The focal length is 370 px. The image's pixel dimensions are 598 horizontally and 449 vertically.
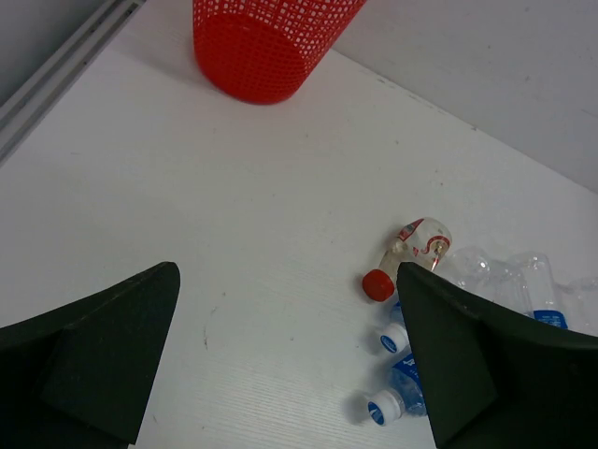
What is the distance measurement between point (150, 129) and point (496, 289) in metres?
0.555

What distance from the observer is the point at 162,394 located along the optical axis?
1.120ft

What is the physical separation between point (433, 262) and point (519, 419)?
444 mm

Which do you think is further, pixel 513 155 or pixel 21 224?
pixel 513 155

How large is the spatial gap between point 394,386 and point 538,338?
1.231 feet

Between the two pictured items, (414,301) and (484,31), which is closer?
(414,301)

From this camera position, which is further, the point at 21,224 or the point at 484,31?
the point at 484,31

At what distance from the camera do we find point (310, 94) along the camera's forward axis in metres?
0.605

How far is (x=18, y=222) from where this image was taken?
0.358 meters

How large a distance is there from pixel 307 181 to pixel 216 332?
0.244 metres

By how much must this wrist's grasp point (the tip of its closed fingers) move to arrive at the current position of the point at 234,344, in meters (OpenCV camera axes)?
(-0.066, 0.105, 0.236)

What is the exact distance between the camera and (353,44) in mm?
669

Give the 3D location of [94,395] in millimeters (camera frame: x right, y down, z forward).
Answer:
(-52, 41, 90)

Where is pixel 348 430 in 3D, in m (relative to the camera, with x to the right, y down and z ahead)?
(0.050, 0.217, 0.391)

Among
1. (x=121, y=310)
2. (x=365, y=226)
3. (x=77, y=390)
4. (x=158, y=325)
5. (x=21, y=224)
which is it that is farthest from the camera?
(x=365, y=226)

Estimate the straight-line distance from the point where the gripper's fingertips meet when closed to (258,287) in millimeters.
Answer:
283

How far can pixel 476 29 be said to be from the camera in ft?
2.000

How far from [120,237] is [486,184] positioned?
0.620 m

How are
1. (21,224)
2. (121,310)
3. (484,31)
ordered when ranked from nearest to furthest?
(121,310) < (21,224) < (484,31)

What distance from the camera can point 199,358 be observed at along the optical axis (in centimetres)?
36.7

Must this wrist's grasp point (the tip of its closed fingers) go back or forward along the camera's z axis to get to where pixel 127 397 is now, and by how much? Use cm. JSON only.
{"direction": "back", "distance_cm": 4.3}

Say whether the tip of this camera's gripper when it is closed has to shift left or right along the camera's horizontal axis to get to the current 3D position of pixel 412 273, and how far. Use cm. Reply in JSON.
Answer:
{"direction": "right", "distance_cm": 4.6}

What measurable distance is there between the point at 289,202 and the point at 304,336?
176mm

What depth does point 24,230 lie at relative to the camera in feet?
1.173

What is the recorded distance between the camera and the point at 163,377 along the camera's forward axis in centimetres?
34.8

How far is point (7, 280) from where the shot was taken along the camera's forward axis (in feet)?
1.097

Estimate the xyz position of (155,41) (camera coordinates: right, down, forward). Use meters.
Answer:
(-0.213, -0.275, 0.528)
